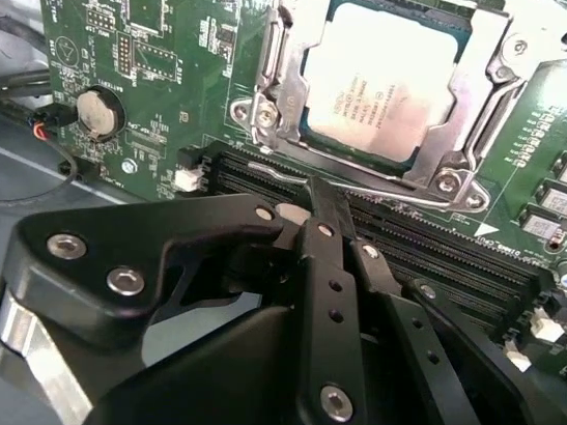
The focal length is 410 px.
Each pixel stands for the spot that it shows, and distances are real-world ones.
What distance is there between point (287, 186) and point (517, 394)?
0.11m

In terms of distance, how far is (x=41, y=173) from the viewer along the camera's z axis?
21.3 cm

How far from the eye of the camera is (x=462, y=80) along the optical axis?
0.12m

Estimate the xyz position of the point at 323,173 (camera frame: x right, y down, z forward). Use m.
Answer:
(0.016, -0.016, 0.165)

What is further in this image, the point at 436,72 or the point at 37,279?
the point at 436,72

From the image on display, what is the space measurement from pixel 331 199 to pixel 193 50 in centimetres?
7.9

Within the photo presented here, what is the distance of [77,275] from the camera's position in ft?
0.22

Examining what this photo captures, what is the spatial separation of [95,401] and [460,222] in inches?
5.36

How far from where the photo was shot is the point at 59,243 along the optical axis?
0.07m

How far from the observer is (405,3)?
12.1 cm

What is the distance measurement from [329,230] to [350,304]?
0.04 m

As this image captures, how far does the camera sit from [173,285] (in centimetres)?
9.4

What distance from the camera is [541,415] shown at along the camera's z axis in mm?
82

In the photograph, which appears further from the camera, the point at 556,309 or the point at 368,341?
the point at 556,309

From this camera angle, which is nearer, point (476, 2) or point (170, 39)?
point (476, 2)

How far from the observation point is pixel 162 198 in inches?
8.10

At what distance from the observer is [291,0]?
0.433ft

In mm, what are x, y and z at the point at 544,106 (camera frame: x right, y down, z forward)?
(81, -33, 125)

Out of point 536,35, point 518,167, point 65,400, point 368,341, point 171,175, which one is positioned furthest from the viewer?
point 171,175

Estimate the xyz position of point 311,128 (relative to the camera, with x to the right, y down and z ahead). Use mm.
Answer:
(10, -31, 150)

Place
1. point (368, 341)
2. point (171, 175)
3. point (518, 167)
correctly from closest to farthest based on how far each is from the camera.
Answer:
point (368, 341), point (518, 167), point (171, 175)

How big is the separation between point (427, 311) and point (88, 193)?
17.2cm

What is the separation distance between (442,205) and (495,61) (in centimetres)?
5.2
